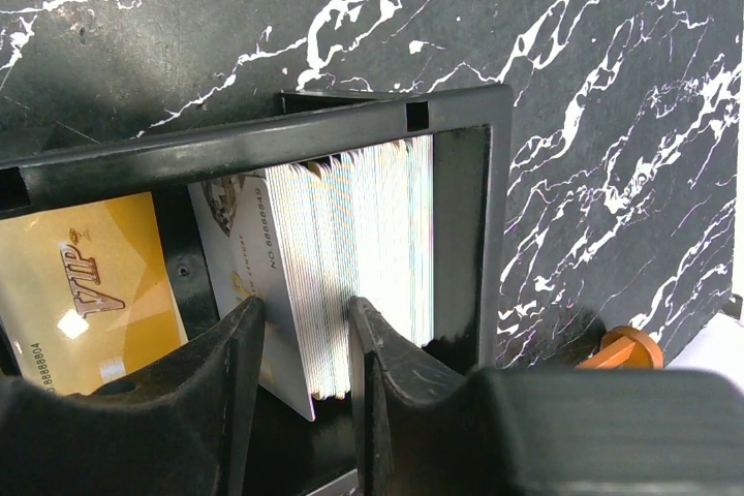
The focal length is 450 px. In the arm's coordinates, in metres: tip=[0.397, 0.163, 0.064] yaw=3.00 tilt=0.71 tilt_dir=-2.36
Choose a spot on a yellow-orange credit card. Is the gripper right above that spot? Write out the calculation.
Yellow-orange credit card: at (69, 262)
Spot straight below the gripper: (303, 305)
Error right in the picture ≈ -0.067 m
Error up in the picture ≈ 0.012 m
Picture right, in the arm's axes = (cos(yaw), sin(yaw)) = (cos(3.00), sin(3.00)) = (-0.990, 0.141)
Picture up, in the arm's axes = (-sin(yaw), cos(yaw)) = (-0.141, -0.990)
Move = error right · picture right + error up · picture up = -0.067 · (-0.990, 0.141) + 0.012 · (-0.141, -0.990) = (0.065, -0.021) m
Goal = tip + move = (0.397, 0.163) + (0.065, -0.021) = (0.462, 0.142) m
Length of the move = √(0.065² + (-0.021)²) = 0.068 m
Lined up (within 0.02 m)? 0.068 ≥ 0.02, so no
